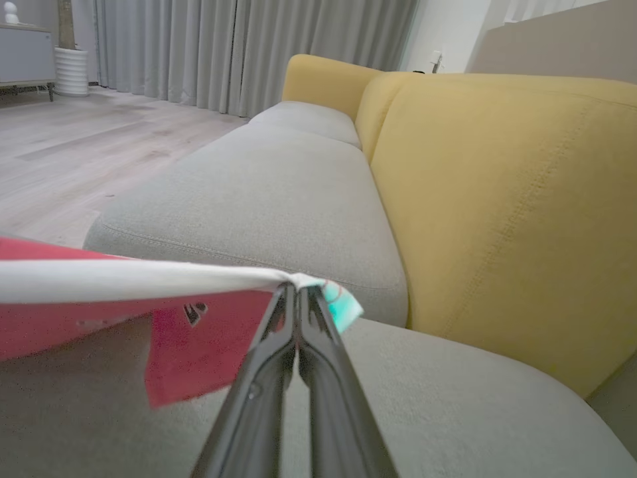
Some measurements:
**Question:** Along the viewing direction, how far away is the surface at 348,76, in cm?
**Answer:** 249

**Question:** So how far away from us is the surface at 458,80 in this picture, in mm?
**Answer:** 845

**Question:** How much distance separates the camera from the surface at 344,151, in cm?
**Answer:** 127

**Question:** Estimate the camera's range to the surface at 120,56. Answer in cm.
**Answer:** 325

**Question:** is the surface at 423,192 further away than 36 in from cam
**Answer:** No

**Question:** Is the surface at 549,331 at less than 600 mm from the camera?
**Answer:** Yes

